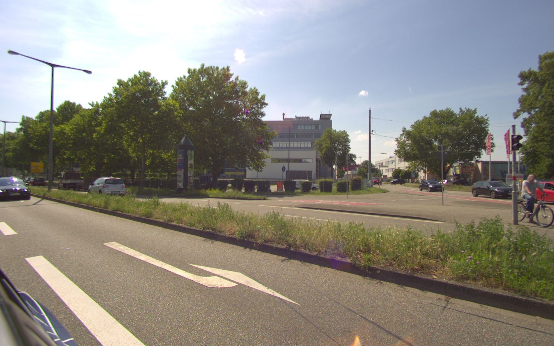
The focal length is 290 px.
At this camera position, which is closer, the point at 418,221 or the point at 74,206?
the point at 418,221

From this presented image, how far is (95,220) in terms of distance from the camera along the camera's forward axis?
9641mm

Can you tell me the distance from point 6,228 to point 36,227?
0.93 metres

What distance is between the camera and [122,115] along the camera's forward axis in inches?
1115

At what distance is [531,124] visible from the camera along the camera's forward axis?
1975 inches

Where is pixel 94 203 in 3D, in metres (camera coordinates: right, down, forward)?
(-7.74, 1.34, 12.50)

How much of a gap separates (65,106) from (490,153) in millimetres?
87033

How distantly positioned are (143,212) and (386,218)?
9065 mm

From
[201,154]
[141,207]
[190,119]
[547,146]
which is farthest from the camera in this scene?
[547,146]

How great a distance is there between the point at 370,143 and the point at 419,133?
5142cm

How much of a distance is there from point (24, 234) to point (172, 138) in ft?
78.1

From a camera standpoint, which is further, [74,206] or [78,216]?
[74,206]

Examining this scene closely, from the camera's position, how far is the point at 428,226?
9204mm

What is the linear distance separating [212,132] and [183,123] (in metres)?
5.89

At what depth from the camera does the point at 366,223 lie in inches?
382

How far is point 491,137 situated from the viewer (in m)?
74.0

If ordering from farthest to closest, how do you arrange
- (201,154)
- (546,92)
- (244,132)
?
(546,92)
(244,132)
(201,154)

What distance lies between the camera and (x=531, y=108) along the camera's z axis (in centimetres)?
5171

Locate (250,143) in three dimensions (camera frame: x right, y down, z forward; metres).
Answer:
(-2.89, -3.55, 36.85)

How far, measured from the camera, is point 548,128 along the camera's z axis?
4781 centimetres

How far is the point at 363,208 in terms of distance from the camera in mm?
15598

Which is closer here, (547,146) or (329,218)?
(329,218)

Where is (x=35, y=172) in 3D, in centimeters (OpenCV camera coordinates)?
(-6126, 4, 7449)
